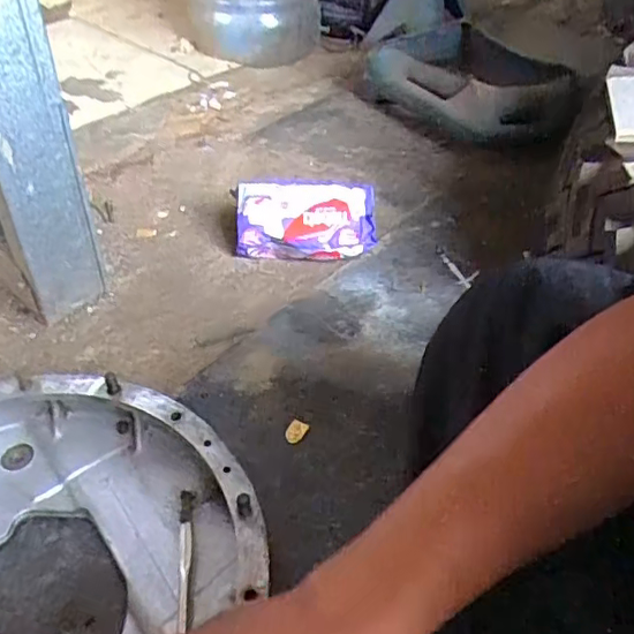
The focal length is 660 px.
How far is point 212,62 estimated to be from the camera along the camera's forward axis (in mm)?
1050

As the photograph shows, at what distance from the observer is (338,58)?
3.462 ft

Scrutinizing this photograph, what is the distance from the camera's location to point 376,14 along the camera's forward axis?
1015mm

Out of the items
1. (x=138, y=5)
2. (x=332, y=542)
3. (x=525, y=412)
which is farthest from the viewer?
(x=138, y=5)

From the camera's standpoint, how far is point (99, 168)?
0.849 meters

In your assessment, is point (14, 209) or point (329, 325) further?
point (329, 325)

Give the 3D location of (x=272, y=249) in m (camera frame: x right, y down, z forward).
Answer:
(-0.050, -0.076, 0.747)

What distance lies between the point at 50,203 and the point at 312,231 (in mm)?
278

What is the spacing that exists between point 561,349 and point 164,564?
327 millimetres

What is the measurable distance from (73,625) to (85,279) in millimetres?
328

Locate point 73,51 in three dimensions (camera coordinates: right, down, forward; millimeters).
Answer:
(-376, -410, 1017)

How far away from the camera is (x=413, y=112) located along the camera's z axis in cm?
93.2

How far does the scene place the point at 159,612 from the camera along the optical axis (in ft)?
1.535

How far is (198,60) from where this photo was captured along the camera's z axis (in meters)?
1.065

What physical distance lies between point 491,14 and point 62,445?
3.285 feet

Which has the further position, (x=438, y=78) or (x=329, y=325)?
(x=438, y=78)

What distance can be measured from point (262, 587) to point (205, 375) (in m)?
0.253

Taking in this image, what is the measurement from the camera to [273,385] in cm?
62.8

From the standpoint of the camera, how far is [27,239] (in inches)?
23.60

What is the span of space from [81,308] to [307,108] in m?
0.491

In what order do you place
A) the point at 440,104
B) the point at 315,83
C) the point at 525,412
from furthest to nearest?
the point at 315,83, the point at 440,104, the point at 525,412

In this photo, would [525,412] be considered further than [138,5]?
No

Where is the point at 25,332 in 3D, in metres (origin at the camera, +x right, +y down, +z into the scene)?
(-0.291, 0.016, 0.659)
